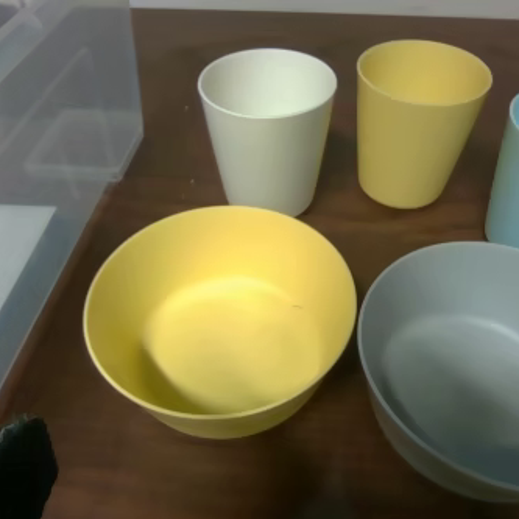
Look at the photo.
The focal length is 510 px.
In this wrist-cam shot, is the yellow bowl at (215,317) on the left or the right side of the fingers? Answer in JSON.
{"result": "left"}
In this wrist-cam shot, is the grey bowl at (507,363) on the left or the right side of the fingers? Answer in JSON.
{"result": "right"}
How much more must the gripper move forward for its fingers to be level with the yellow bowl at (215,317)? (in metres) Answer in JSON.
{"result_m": 0.169}
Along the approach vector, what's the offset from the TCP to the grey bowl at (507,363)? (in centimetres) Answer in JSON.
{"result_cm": 14.4}
